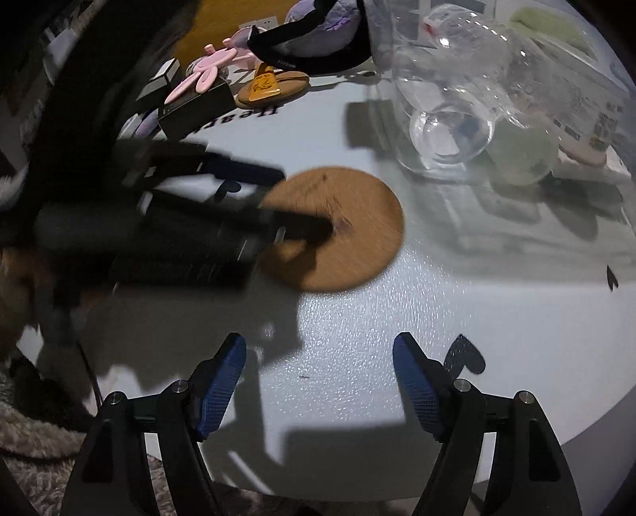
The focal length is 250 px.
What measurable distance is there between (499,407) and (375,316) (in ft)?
0.247

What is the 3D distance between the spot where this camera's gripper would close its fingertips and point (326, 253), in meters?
0.048

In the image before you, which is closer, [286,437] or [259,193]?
[286,437]

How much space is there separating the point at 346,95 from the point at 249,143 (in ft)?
0.406

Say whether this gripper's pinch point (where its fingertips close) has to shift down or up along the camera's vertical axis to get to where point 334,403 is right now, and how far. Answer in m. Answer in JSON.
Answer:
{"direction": "down", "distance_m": 0.026}

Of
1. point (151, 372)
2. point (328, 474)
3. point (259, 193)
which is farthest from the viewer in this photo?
point (259, 193)

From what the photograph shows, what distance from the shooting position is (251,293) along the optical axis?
0.449 ft

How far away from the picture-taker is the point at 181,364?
0.125 meters

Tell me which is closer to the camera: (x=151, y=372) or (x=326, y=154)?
(x=151, y=372)

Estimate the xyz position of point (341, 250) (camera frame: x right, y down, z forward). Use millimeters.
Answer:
(11, -13, 136)

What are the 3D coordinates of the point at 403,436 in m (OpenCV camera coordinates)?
(0.039, 0.078, 0.093)

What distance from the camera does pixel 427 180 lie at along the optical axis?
0.501 feet

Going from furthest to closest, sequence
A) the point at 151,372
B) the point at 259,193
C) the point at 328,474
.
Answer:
the point at 259,193 → the point at 151,372 → the point at 328,474

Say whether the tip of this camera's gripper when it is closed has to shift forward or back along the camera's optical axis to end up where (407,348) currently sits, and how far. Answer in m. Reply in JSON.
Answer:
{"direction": "back", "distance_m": 0.033}

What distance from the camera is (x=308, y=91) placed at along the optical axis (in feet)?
0.777

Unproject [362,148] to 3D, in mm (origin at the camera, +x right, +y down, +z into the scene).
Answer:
(33, -100, 176)

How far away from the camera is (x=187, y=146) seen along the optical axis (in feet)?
0.374

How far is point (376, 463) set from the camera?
89mm

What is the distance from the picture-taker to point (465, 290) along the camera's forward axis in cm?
11.8

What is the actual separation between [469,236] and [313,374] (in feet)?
0.398

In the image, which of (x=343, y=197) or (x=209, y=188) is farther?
(x=209, y=188)

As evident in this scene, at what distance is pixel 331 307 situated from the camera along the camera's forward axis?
0.127 m

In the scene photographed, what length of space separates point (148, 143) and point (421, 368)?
171mm

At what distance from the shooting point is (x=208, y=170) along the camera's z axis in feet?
0.396

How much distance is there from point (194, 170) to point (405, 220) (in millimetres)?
127

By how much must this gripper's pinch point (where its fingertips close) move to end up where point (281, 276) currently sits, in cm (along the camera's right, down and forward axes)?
(-2.3, -3.5, 0.8)

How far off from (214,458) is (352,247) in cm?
14.6
